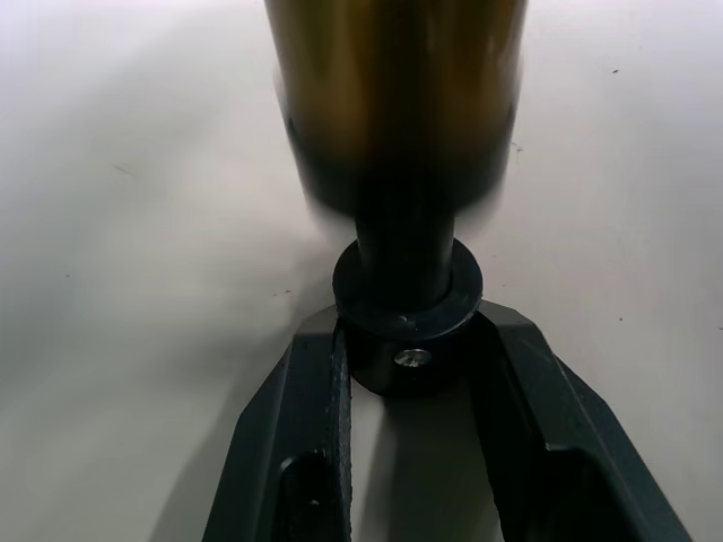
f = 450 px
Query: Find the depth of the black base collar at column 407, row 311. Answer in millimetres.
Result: approximately 78 mm
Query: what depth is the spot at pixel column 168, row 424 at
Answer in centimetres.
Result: approximately 10 cm
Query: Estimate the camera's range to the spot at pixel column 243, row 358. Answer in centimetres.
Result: approximately 10 cm
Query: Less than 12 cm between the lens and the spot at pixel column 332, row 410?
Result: yes
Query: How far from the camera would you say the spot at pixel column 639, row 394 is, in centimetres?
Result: approximately 9 cm
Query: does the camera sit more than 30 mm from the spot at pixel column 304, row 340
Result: yes
